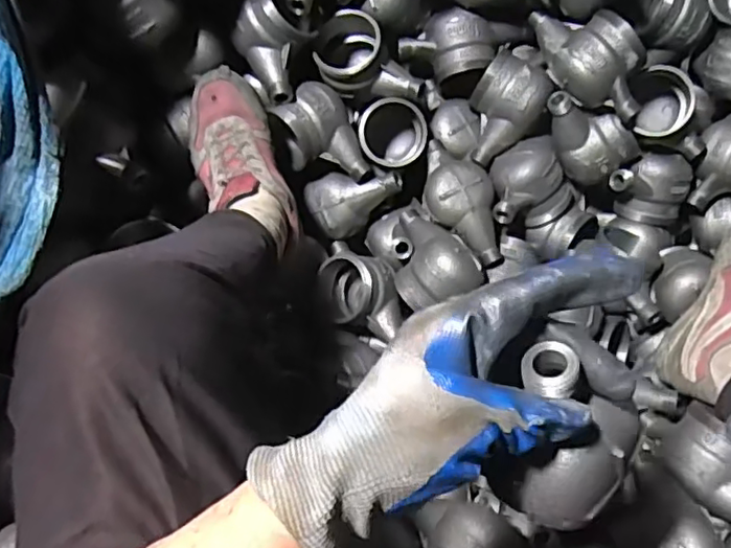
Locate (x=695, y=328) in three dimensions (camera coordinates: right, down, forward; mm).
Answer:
(344, 57, 635)

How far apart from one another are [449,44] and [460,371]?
21.31 inches

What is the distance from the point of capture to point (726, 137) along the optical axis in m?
0.698

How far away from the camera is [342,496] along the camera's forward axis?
255mm

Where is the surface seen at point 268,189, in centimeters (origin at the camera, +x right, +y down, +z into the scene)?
(-9.6, -8.4, 63.9)

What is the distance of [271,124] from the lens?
0.713 meters

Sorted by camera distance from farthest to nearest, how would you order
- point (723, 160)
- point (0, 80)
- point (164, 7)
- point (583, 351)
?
point (723, 160) → point (164, 7) → point (0, 80) → point (583, 351)

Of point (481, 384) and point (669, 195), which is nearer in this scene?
point (481, 384)

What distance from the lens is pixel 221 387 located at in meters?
0.310

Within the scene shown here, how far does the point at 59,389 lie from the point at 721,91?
734 millimetres

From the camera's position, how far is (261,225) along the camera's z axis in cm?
58.8

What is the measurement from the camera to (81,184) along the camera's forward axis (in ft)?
2.075

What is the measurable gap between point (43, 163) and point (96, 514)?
13.05 inches

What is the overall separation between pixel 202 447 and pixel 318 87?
498 mm

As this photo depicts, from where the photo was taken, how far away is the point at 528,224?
75.3cm

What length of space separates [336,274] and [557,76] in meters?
0.334

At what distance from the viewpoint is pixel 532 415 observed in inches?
10.18

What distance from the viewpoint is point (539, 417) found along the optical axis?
0.847 ft

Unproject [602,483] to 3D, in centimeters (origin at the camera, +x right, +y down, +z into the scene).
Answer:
(11.3, 10.0, 29.3)

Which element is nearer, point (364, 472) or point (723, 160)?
point (364, 472)

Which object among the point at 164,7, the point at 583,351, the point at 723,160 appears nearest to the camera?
the point at 583,351

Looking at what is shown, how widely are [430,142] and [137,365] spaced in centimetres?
52.5

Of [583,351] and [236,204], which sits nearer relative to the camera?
[583,351]
